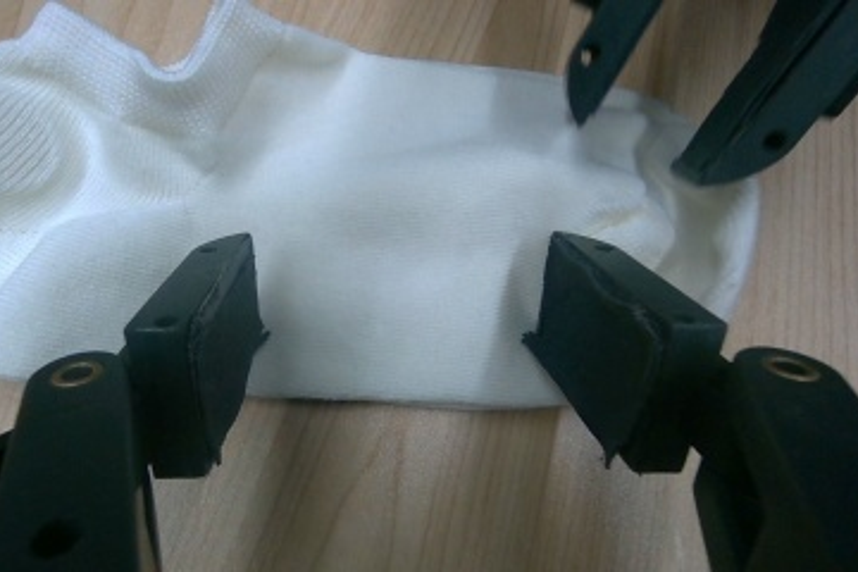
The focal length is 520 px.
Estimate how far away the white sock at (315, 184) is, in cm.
11.0
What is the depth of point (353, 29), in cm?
13.7
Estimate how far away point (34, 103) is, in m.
0.100
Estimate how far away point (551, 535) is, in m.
0.097
